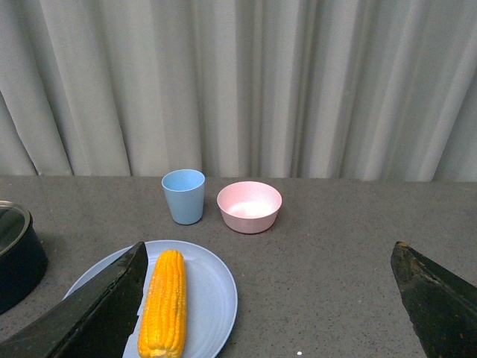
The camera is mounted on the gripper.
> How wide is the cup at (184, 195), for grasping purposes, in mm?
67
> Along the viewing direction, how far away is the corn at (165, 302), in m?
0.352
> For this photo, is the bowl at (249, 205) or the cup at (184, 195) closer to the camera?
cup
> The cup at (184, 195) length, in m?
0.105
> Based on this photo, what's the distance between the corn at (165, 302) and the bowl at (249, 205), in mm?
288
